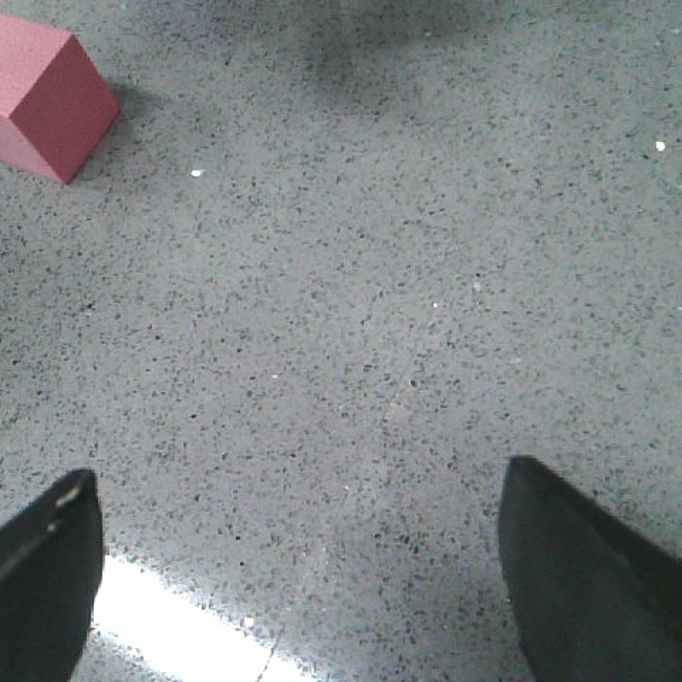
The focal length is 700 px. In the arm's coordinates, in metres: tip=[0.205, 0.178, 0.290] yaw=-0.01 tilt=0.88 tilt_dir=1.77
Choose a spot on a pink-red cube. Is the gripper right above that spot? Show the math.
Pink-red cube: pixel (23, 85)
Spot straight below the gripper: (430, 621)
Offset right in the picture ≈ -0.173 m
Offset up in the picture ≈ 0.254 m
Picture right, in the arm's axes = (cos(yaw), sin(yaw)) = (cos(-0.01), sin(-0.01)) = (1.000, -0.010)
Picture up, in the arm's axes = (-sin(yaw), cos(yaw)) = (0.010, 1.000)
Move = offset right × picture right + offset up × picture up = -0.173 × (1.000, -0.010) + 0.254 × (0.010, 1.000) = (-0.170, 0.256) m
Target = tip + move = (0.205, 0.178) + (-0.170, 0.256) = (0.035, 0.434) m
Distance to move = √((-0.170)² + 0.256²) = 0.307 m
Lined up (within 0.02 m)? 0.307 ≥ 0.02, so no
